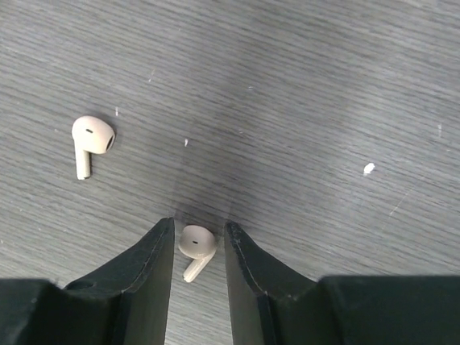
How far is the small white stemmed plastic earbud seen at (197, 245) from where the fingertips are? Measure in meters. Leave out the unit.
0.007
